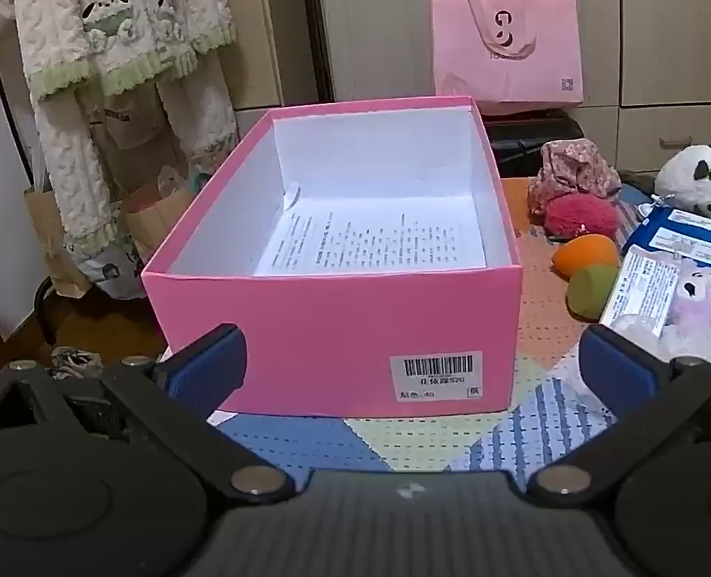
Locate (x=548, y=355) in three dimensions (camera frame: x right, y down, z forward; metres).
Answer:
(0.130, 0.048, 0.336)

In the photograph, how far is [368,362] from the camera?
0.931 ft

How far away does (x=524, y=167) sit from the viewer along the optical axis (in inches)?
38.90

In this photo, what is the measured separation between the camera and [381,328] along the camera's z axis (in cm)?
26.7

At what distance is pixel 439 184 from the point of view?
0.51 m

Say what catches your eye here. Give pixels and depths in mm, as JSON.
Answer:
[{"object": "purple plush", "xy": [709, 293], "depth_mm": 297}, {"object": "orange sponge", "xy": [586, 254], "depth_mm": 367}, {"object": "white panda plush", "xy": [698, 180], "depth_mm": 388}, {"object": "red fluffy ball", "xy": [582, 216], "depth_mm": 412}, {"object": "blue packet", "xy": [702, 243], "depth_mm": 366}, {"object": "open pink box", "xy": [346, 328], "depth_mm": 269}]

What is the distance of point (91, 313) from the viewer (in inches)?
61.57

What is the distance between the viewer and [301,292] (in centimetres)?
25.8

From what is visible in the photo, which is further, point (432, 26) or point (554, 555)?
point (432, 26)

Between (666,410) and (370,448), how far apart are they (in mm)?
243

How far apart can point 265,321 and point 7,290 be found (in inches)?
57.43

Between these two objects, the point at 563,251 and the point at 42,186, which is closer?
the point at 563,251

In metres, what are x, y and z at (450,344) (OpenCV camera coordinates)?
(0.049, 0.030, 0.268)

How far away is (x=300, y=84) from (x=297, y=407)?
123.1cm

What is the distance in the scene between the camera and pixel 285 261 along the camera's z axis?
18.30 inches

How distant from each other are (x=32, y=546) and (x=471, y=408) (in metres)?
0.28

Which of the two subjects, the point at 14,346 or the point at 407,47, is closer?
the point at 407,47

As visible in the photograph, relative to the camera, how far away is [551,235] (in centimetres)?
44.3
